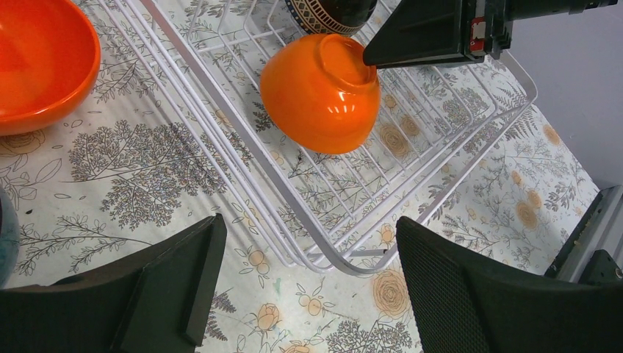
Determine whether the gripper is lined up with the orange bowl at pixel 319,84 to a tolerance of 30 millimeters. Yes
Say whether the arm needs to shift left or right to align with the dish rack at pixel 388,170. Right
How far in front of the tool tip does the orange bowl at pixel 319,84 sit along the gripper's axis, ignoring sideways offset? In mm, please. 132 millimeters
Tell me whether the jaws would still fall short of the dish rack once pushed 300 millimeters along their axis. No
